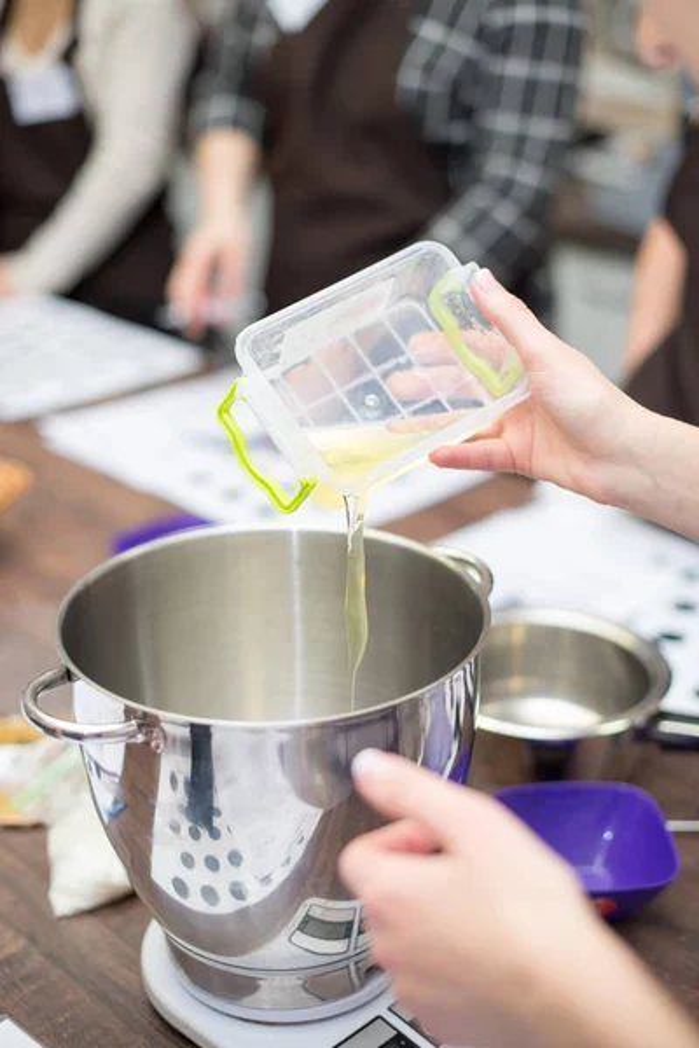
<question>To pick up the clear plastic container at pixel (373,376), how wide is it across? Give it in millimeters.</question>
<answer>94</answer>
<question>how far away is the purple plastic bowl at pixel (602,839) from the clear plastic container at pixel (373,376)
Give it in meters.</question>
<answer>0.255</answer>
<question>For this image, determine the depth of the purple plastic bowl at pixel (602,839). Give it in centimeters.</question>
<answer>92.2</answer>
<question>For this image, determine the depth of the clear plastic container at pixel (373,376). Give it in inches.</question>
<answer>36.4</answer>
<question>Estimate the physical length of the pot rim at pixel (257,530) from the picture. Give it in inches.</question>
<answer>7.9</answer>
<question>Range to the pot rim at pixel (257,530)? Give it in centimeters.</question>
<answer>91.4</answer>
